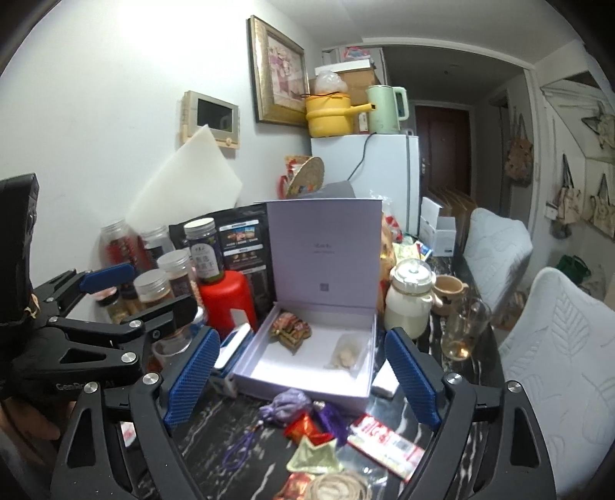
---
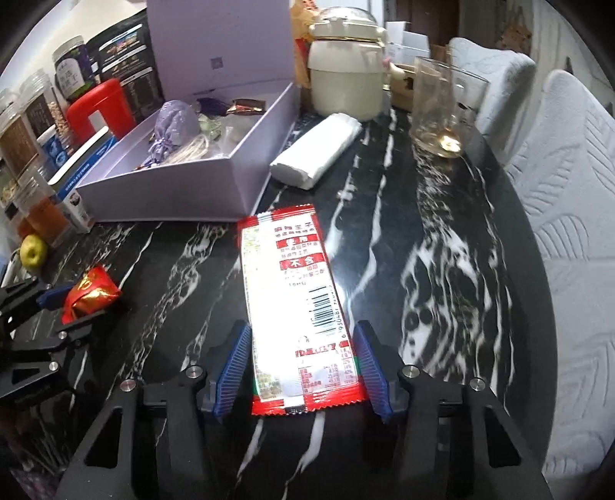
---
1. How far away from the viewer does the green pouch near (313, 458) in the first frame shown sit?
roughly 23.6 cm
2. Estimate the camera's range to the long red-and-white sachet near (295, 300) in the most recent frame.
roughly 13.4 cm
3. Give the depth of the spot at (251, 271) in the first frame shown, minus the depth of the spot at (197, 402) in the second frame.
45.6 cm
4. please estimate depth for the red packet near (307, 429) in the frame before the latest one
roughly 27.5 cm
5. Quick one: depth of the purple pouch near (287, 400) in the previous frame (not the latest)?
roughly 30.6 cm
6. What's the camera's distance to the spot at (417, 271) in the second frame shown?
roughly 14.4 cm
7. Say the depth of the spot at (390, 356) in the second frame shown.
roughly 8.6 cm
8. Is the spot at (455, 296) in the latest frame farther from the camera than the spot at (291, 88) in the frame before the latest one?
no
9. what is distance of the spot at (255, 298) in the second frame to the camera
roughly 13.7 cm
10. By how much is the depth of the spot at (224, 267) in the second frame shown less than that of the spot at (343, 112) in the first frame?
73.4 cm
